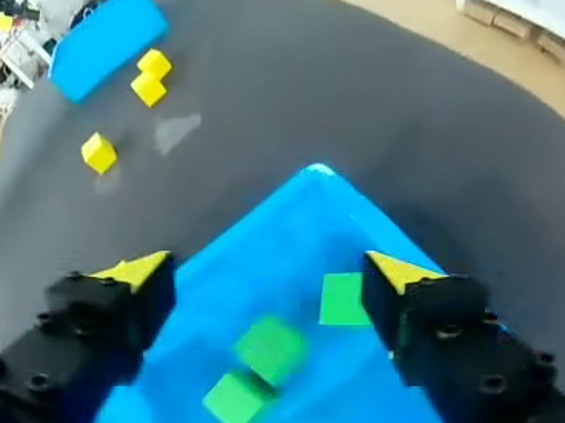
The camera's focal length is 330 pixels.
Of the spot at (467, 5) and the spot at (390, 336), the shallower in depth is the spot at (390, 336).
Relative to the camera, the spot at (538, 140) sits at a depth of 18.8 centimetres.
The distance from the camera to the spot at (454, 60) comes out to 24.1 centimetres.
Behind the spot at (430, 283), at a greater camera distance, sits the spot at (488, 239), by 10.3 centimetres.
